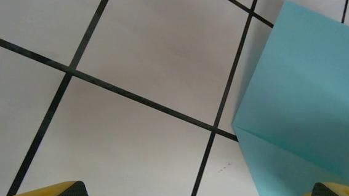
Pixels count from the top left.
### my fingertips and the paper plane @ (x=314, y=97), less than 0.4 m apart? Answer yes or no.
yes

